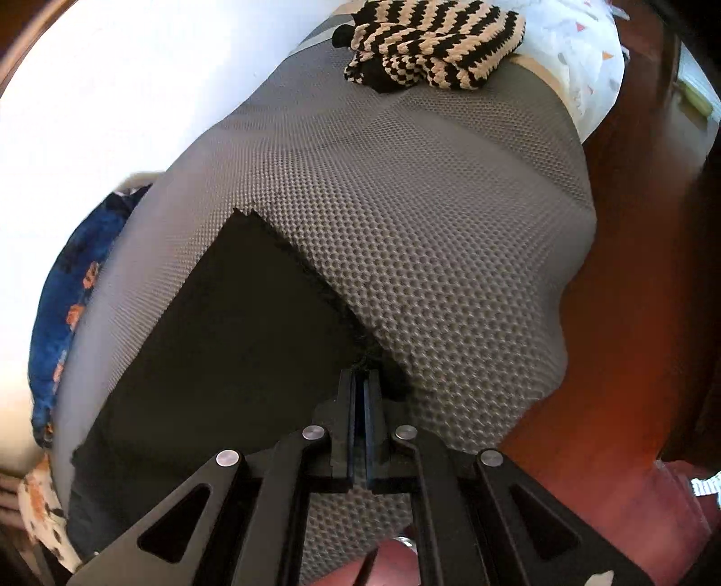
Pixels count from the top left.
Input: distance from camera to the surface at <349, 429>, in cm?
Output: 8.2
Input: Let me know the depth of the surface at <303, 449>. I need it in cm.
Output: 7.0
Input: How far apart are the surface at <336, 123> and the surface at <257, 358> in real space, point to point, in cm?
Output: 28.3
Input: Can you tell how far the surface at <435, 331> is from the camera, in cm?
Output: 14.3
Input: I'm checking: the surface at <461, 321> further than 6.8 centimeters from the camera?
Output: Yes.
Input: does the surface at <336, 123> sit closer to the lens than the surface at <325, 354> does
Output: No.
Input: If I'm looking through this camera, how far away is the surface at <257, 358>, in cm?
Output: 16.6
